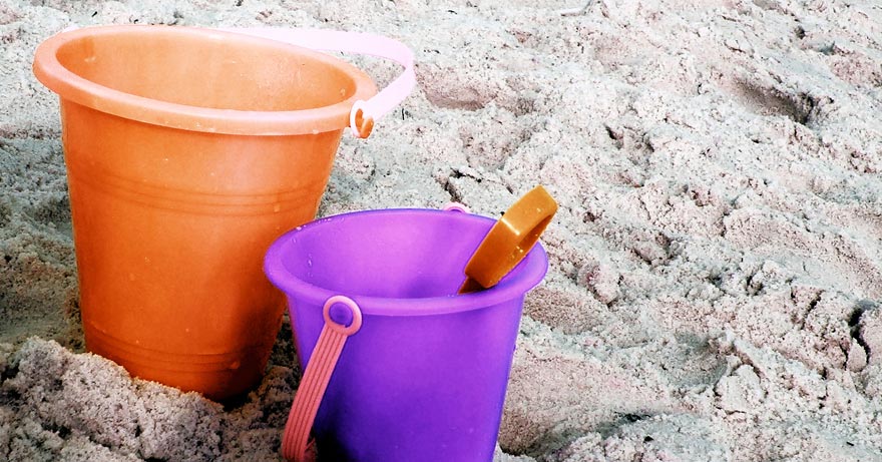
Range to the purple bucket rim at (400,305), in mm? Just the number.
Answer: 739
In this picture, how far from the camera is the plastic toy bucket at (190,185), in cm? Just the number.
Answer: 80.9
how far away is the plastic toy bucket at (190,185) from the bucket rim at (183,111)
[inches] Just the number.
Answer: 2.1
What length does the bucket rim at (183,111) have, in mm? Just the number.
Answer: 198
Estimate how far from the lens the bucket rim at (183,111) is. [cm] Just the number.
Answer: 77.8
